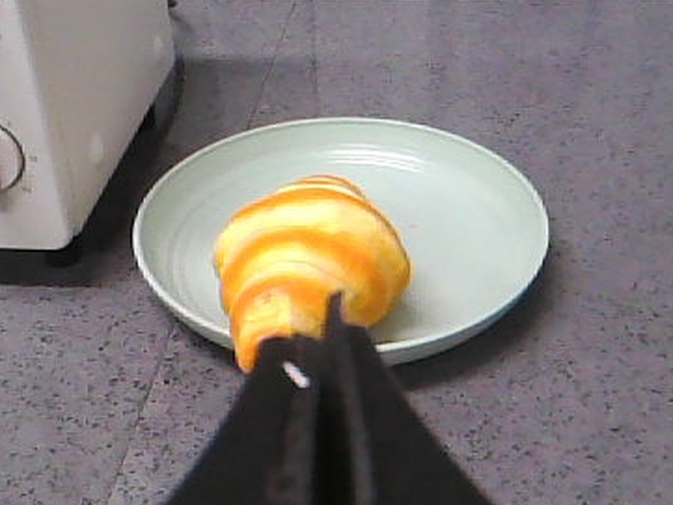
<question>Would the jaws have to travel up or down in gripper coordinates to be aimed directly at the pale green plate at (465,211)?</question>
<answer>Down.</answer>
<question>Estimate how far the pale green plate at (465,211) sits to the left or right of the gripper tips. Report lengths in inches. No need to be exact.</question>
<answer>Right: 3in.</answer>
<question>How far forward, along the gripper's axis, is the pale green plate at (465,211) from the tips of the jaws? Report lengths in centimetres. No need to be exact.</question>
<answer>Approx. 33cm.</answer>
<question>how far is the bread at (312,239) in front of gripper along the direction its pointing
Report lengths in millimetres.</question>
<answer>Approx. 228mm.</answer>
